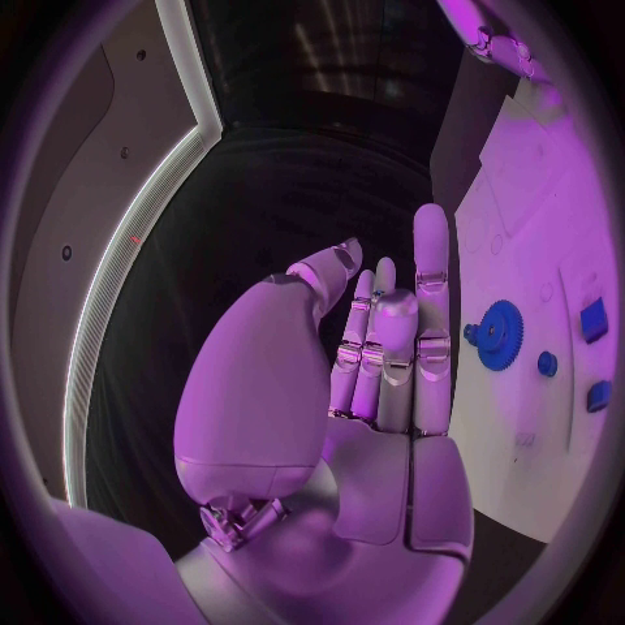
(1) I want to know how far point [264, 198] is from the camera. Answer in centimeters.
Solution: 85.3 cm
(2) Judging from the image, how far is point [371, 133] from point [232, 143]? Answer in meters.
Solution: 1.026 m
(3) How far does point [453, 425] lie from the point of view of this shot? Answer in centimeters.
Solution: 18.3 cm
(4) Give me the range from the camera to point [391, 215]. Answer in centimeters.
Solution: 76.4 cm
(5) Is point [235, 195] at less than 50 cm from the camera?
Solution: no
